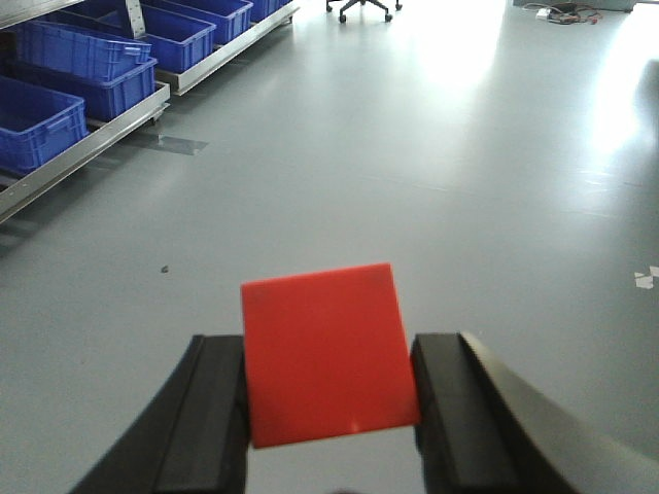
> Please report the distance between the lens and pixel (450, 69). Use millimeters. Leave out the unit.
3106
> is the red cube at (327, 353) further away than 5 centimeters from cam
Yes
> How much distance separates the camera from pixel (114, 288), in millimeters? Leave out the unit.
1601
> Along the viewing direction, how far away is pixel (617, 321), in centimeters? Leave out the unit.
144.2
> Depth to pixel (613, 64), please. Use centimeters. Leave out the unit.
310.3
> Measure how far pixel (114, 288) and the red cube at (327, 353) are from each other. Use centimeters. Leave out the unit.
164.0
